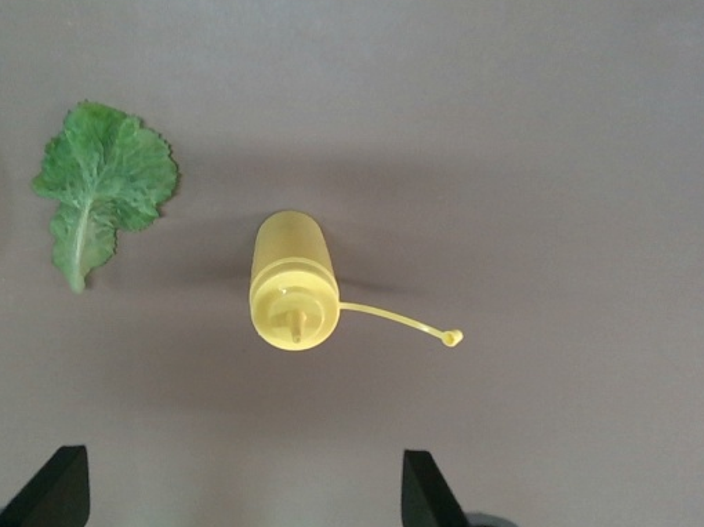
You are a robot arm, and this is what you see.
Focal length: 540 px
I need the offset from my fingertips to the leaf along my own left/right, up/down and forward/back axes. Answer in a sentence.
Answer:
The three-part move needed to put the fingertips on the leaf is 146 millimetres to the left, 112 millimetres up and 334 millimetres forward.
What is the forward (approach-axis) distance from the jaw tips to the yellow squeeze bottle? Answer in a sentence.
Answer:
The axial distance from the jaws to the yellow squeeze bottle is 199 millimetres.
How far to the left or right of where the gripper is pointing is the yellow squeeze bottle? Answer in a sentence.
Answer:
The left/right displacement of the yellow squeeze bottle relative to the tool tip is 20 millimetres to the right.
